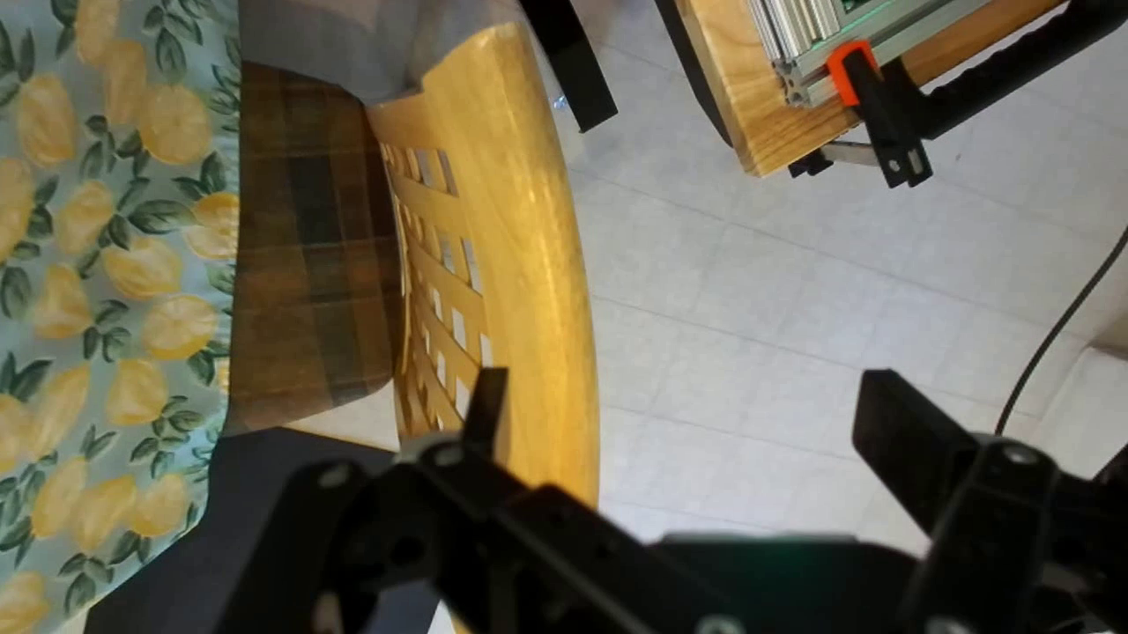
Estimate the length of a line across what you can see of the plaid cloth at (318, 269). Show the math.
Actual span ~ 40.6 cm
Edges: (311, 414), (328, 84)
Span in pixels = sqrt((328 - 311)**2 + (414 - 84)**2) = 330 px
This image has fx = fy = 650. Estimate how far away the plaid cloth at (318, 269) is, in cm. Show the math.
Distance = focal length * actual span / span in pixels = 650 * 40.6 / 330 = 80.0 cm
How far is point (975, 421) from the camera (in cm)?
162.0
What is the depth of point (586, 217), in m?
1.281
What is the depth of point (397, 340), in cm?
81.2
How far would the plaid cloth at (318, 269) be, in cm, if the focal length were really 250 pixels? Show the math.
Distance = focal length * actual span / span in pixels = 250 * 40.6 / 330 = 30.8 cm
